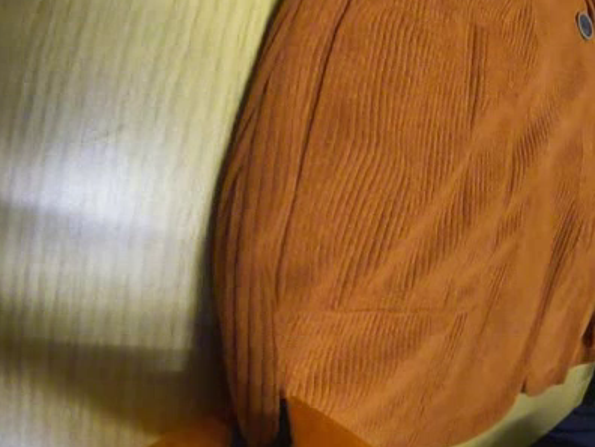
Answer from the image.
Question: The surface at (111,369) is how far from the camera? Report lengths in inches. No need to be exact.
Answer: about 5 inches

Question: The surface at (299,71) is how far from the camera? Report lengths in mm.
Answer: about 136 millimeters

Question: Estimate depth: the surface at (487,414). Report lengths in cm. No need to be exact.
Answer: about 28 centimeters

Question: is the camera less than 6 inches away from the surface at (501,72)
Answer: no

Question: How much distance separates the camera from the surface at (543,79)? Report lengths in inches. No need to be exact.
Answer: about 9 inches

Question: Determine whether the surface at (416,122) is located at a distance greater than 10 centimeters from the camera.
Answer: yes

